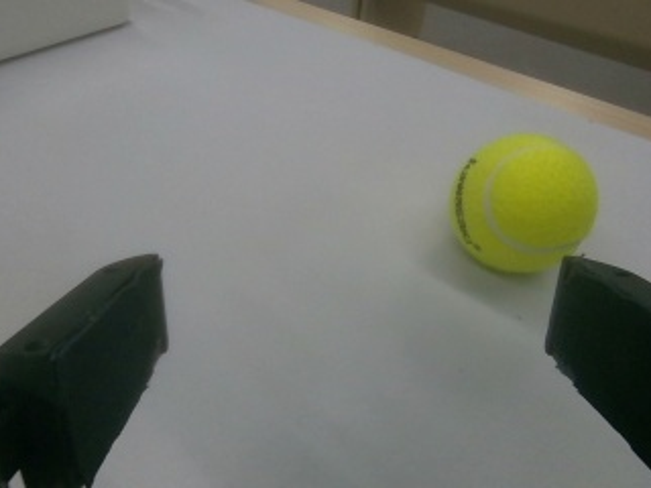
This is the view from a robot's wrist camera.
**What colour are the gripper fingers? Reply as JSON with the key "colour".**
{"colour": "black"}

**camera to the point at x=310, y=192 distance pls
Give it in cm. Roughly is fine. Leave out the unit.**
27

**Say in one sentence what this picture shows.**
A bright yellow-green tennis ball sits on a white surface, with two dark gripper fingers in the foreground.

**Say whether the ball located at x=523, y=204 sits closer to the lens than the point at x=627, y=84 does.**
Yes

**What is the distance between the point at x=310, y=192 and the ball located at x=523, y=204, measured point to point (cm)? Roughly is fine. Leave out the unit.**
12

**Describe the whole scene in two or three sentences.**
Two dark gripper fingers reach in from the lower left and lower right over a white surface with a light wooden edge. A yellow-green tennis ball with a pale seam and dark lettering rests on the right side. Part of a whitish object shows in the top left corner.

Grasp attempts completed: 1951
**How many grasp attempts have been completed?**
1951 grasp attempts

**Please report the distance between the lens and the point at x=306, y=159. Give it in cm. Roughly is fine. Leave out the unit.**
29

